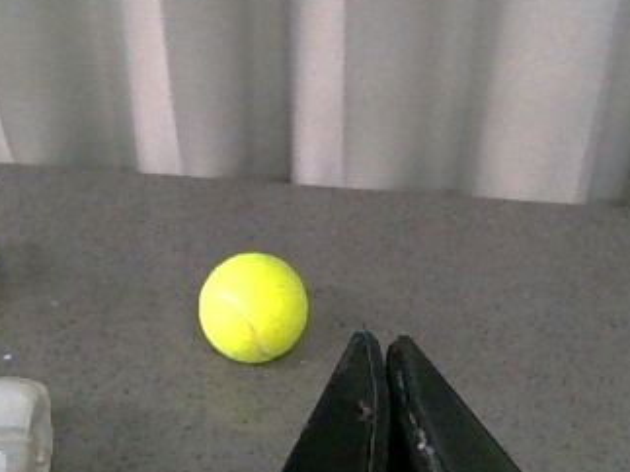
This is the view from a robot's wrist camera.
Camera distance of point (562, 155) in inches? Answer: 25.3 inches
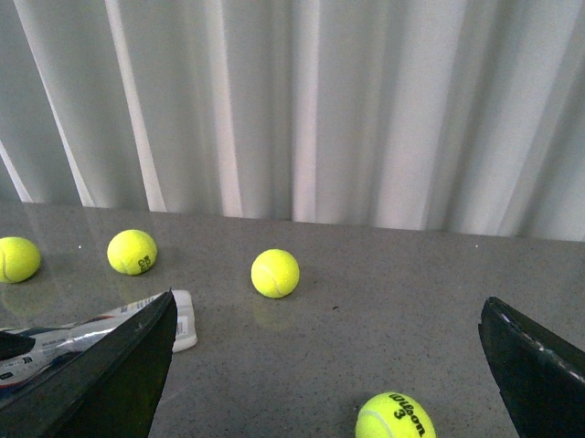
Camera distance of point (503, 39) in inches? Answer: 20.9 inches
